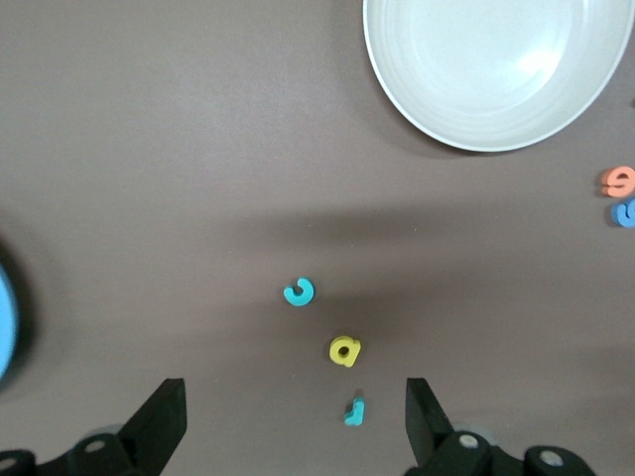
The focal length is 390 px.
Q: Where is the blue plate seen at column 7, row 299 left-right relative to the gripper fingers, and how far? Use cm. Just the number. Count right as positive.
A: -23.9
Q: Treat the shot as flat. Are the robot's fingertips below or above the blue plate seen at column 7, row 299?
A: below
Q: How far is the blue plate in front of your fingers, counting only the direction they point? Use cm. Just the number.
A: 14.0
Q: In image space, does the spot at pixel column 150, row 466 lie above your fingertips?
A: no
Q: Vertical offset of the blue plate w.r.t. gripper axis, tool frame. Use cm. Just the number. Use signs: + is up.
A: +0.4
